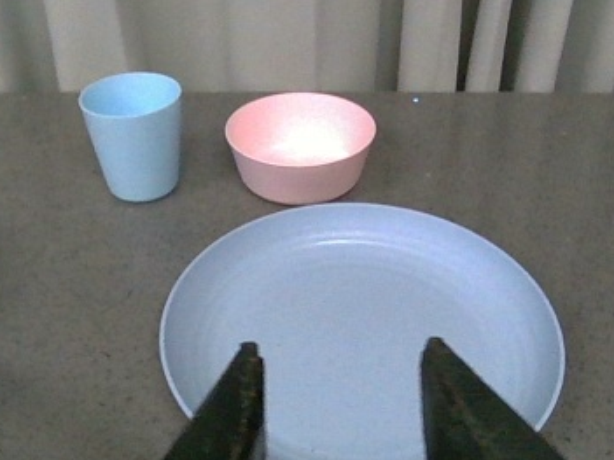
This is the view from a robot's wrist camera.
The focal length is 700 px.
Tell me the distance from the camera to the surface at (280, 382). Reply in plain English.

Around 38.4 cm.

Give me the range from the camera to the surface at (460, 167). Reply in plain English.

I'd say 58.6 cm.

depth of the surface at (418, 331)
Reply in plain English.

Maybe 41.7 cm.

